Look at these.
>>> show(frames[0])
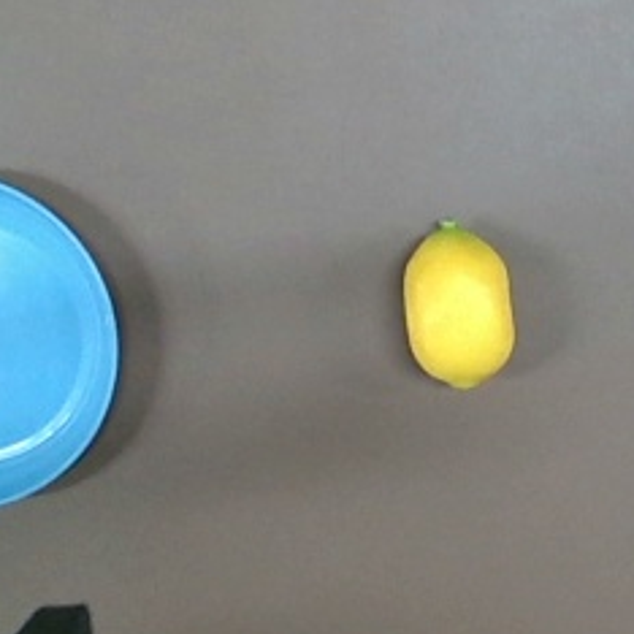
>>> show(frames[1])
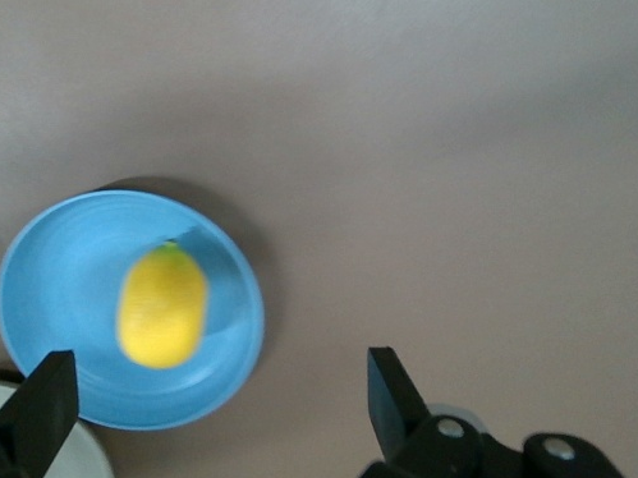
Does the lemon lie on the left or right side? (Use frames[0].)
right

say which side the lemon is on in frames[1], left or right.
left

